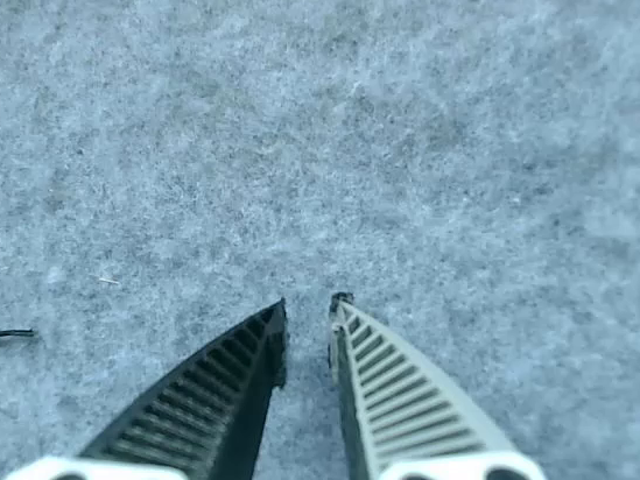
<question>Check whether the distance from the camera to the point at (487, 84) exceeds 8 cm. True or false?</question>
<answer>true</answer>
<question>Tell me the distance from the viewpoint to the point at (478, 381). [centimeters]</question>
<answer>approx. 12.3 cm</answer>
<question>I'm trying to tell which is farther from the camera, the point at (44, 337) or the point at (465, 80).</question>
<answer>the point at (44, 337)</answer>
